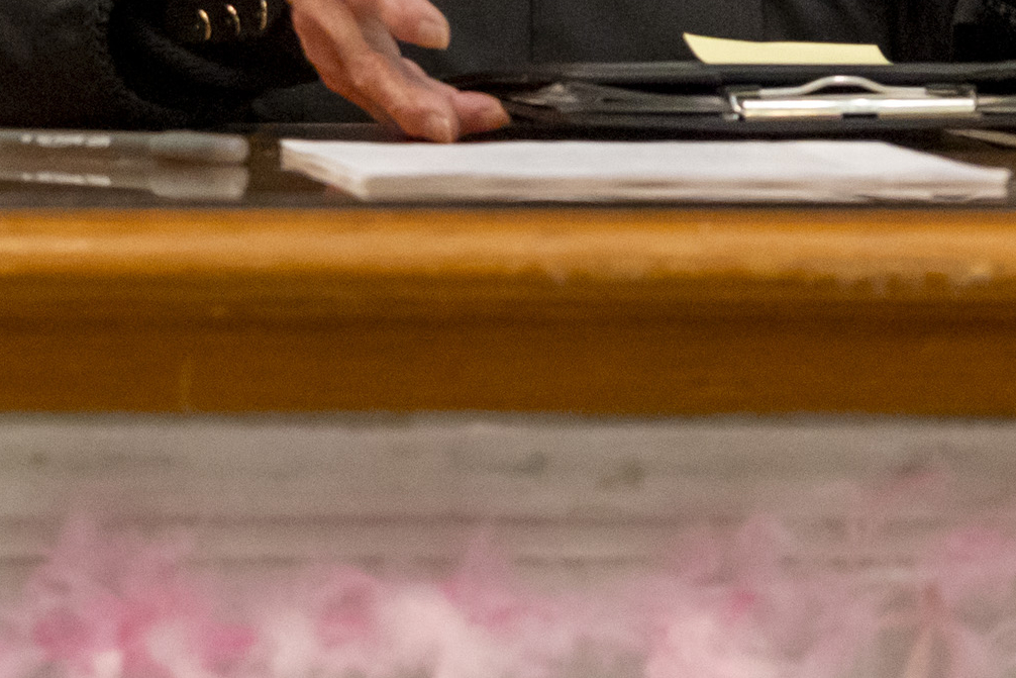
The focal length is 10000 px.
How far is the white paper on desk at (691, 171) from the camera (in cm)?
312.0
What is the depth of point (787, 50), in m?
3.44
